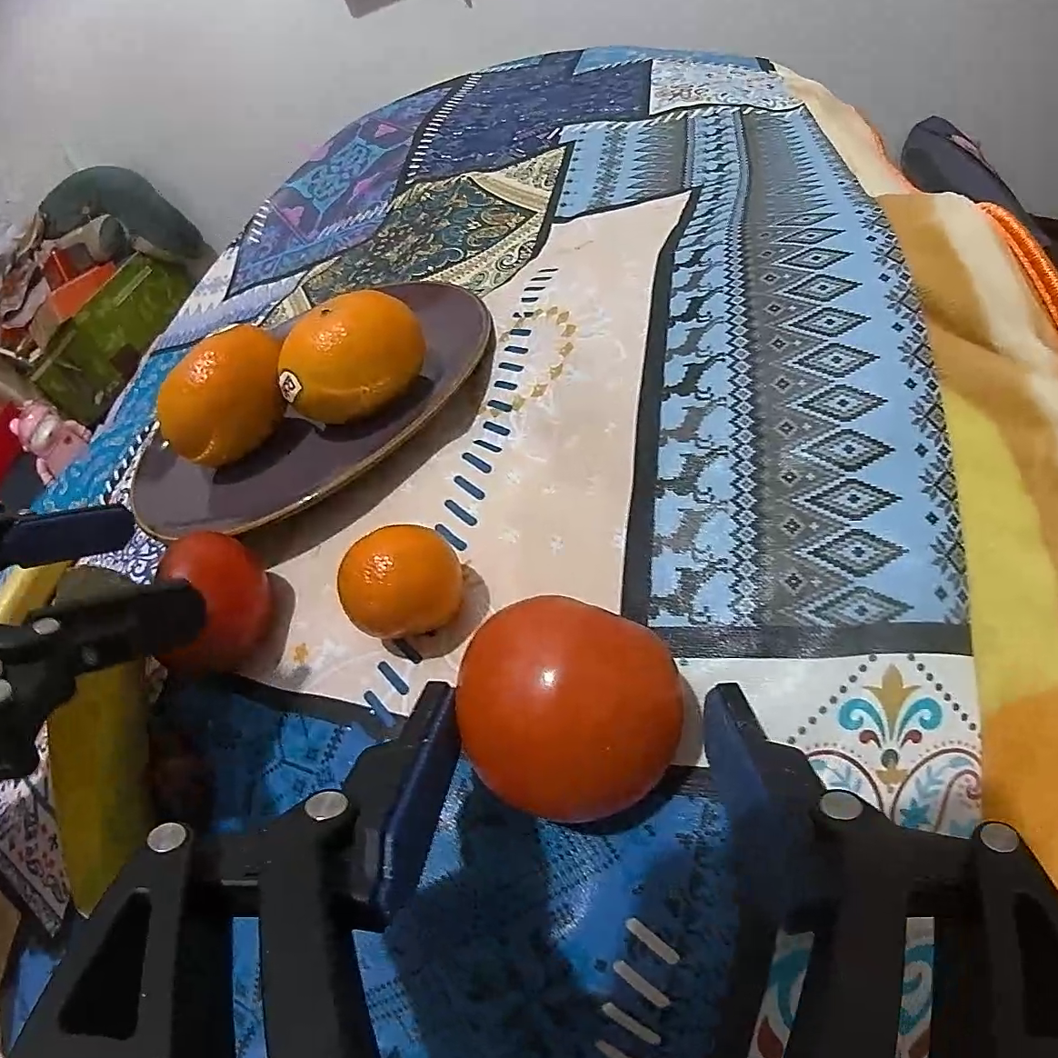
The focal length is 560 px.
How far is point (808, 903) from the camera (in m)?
0.06
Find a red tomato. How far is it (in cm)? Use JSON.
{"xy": [572, 712], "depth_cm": 9.4}
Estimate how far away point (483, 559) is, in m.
0.16
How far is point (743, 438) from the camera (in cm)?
14.3
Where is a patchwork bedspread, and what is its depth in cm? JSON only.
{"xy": [788, 408], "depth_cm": 14.0}
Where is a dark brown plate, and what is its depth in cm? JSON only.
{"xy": [177, 498], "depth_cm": 20.9}
